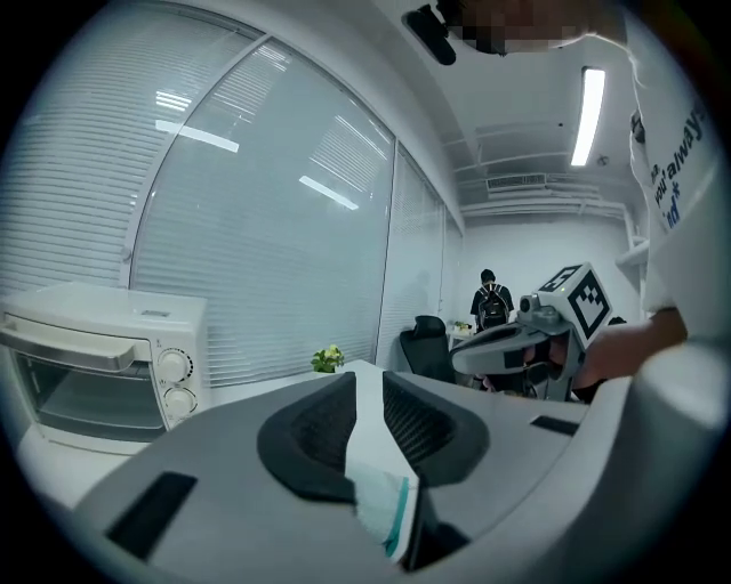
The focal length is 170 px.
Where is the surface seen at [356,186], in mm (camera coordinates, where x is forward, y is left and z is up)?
(800, 45, 537)

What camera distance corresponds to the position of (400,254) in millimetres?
1136

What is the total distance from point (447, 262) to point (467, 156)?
6.074 ft

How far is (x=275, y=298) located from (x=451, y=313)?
7.684 feet

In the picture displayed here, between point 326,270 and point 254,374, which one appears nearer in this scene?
point 254,374

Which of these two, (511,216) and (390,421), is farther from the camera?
(511,216)

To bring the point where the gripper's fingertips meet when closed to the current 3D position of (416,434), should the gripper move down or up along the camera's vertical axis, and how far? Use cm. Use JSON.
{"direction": "down", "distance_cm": 2.3}

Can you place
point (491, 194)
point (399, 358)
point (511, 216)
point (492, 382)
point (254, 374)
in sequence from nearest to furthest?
point (492, 382)
point (254, 374)
point (399, 358)
point (491, 194)
point (511, 216)

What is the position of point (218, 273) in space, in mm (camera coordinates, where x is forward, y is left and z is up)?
(414, 433, 52)

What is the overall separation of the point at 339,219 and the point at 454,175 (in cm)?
273.7

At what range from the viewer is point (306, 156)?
57.8cm

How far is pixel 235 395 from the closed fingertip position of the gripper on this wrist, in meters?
0.54

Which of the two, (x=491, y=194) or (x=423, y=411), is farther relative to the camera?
(x=491, y=194)

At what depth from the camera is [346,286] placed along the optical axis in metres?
0.80

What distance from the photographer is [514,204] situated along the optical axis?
2.03 meters

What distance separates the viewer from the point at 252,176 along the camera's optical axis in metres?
0.45

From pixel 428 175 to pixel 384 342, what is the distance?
165.0 centimetres

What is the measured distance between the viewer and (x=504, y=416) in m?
0.05

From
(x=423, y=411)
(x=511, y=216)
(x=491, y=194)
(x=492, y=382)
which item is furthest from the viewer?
(x=511, y=216)

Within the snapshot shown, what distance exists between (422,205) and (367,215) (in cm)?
80.7

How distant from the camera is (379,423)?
0.40 meters

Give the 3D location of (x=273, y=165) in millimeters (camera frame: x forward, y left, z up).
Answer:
(491, 330, 448)

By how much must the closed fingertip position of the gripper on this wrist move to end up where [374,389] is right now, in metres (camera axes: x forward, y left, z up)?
(0.481, -0.023, -0.318)

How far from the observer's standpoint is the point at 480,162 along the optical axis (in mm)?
1840

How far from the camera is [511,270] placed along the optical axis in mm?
2346

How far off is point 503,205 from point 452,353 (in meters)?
3.23

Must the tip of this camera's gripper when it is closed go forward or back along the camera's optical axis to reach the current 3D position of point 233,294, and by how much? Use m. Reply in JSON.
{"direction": "forward", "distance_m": 0.341}
